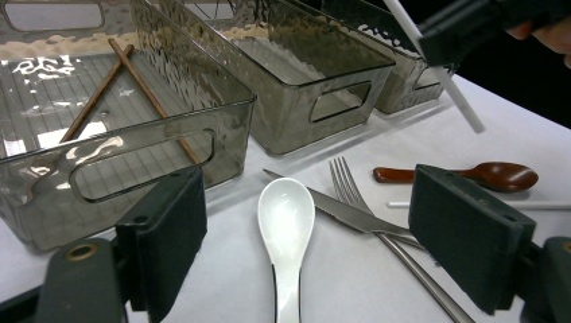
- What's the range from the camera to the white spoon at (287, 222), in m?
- Its depth is about 0.213 meters.
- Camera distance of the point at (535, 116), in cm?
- It's about 46.2 centimeters away.
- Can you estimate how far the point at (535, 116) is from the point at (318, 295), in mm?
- It comes to 493 millimeters.
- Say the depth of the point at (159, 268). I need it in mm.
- Maybe 60 millimeters.
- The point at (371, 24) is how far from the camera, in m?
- Looks like 0.503 meters.
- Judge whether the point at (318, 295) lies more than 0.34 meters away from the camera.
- no
